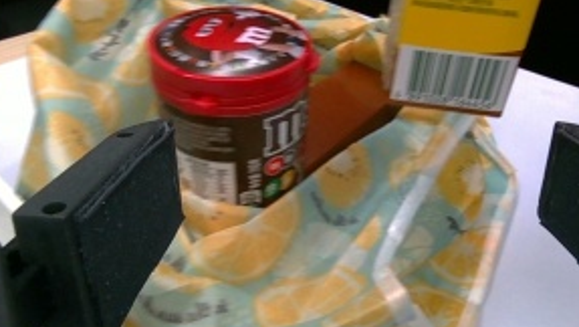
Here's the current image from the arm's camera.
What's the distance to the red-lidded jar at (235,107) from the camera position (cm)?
About 16.1 centimetres from the camera.
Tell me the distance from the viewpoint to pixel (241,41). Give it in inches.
The camera is 6.6 inches from pixel (241,41).
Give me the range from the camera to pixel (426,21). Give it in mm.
Around 127 millimetres.
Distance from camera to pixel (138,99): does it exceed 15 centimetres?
yes
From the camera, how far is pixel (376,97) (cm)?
It's about 27.2 centimetres away.
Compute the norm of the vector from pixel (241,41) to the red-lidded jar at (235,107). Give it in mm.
Approximately 28 millimetres.
